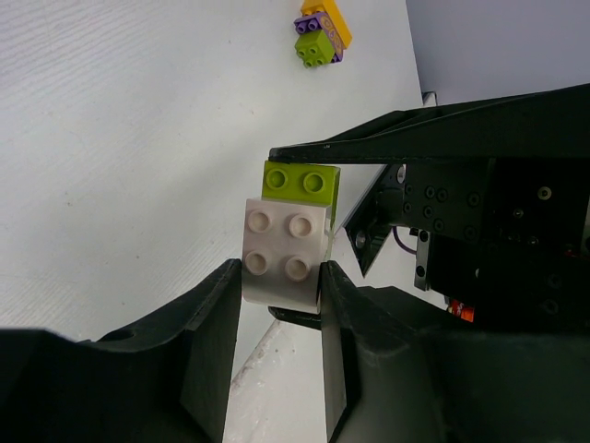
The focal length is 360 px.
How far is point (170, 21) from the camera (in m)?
0.29
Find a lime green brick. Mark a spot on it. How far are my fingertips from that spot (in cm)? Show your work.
Where the fingertips would meet: pixel (277, 268), depth ≈ 14.9 cm
Lime green brick: pixel (314, 48), depth ≈ 39.0 cm
Ahead = object depth - fingertip depth = 39.0 - 14.9 = 24.1 cm
Right of the fingertips ≈ 3.1 cm
Down from the fingertips ≈ -21.2 cm
Distance = √(ahead² + right² + down²) = √(24.1² + 3.1² + (-21.2)²) = 32.2 cm
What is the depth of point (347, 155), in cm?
14.3
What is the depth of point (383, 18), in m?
0.54
